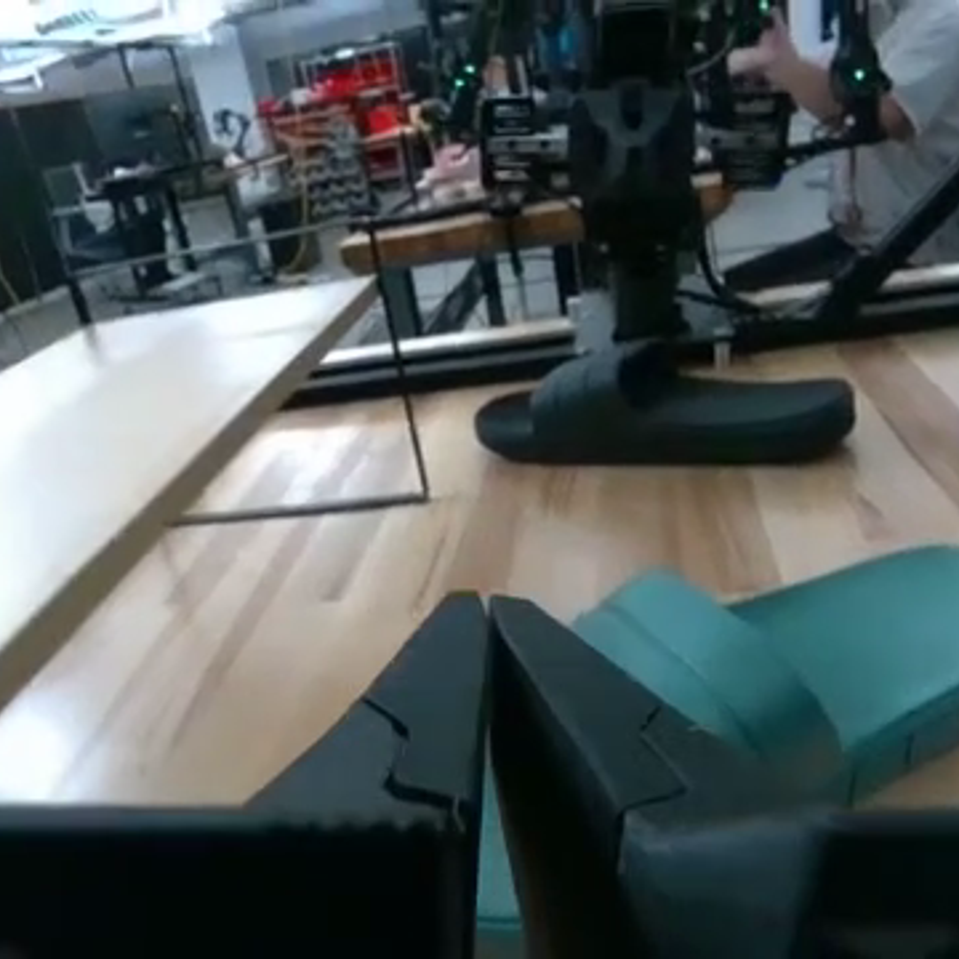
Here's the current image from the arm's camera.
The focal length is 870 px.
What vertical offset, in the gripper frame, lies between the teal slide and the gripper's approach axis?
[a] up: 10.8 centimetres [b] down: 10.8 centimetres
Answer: [b] down: 10.8 centimetres
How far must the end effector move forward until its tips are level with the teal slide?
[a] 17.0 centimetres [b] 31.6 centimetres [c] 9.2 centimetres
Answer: [a] 17.0 centimetres
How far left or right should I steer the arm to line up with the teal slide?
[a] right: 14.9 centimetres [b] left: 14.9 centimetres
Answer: [a] right: 14.9 centimetres
